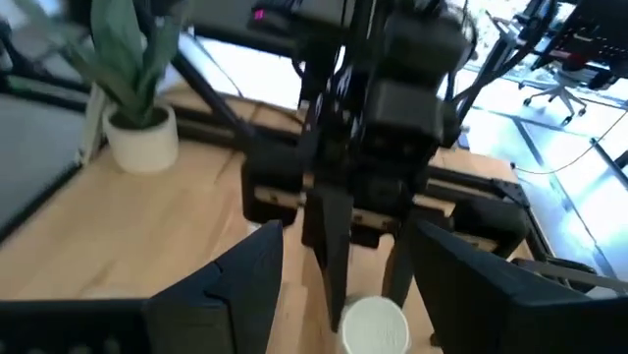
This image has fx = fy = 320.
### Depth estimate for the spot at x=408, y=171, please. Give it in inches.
~8.6 in

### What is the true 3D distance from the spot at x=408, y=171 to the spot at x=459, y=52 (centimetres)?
~8.8 cm

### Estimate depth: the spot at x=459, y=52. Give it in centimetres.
~21.6 cm

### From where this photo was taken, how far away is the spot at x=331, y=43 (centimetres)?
~75.5 cm

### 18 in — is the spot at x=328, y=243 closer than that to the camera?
yes

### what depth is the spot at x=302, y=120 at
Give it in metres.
~0.674 m

